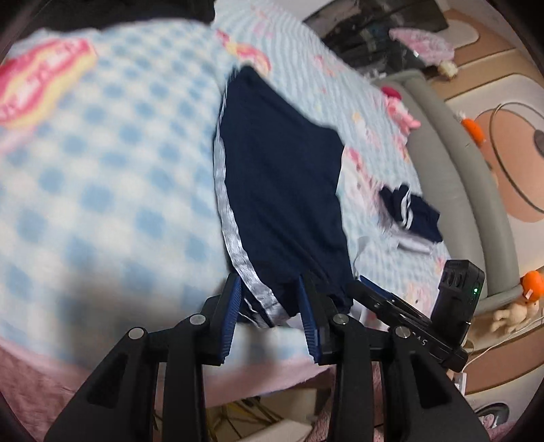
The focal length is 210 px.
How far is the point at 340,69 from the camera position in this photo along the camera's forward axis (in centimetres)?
77.9

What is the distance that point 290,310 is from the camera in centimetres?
13.4

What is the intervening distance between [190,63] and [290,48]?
474mm

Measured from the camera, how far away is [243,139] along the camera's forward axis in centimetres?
16.8

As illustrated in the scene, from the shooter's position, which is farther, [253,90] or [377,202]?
[377,202]

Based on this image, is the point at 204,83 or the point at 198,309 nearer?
the point at 198,309

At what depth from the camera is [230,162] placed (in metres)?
0.151

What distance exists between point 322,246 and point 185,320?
14.0 centimetres

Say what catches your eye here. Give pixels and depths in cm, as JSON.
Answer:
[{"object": "checked blanket", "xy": [102, 163], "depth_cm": 8.6}]

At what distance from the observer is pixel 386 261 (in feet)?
1.118

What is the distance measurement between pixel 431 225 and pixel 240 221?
52.6cm

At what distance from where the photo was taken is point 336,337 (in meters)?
0.070

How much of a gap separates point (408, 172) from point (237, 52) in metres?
0.752

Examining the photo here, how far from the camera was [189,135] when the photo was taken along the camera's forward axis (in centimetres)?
14.0

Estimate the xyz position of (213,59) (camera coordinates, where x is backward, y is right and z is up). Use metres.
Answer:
(-0.188, -0.065, 0.200)

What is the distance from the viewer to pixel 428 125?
2.648ft

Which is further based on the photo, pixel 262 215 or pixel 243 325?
pixel 262 215

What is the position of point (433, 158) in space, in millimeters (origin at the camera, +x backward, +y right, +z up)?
(-745, 804, 324)
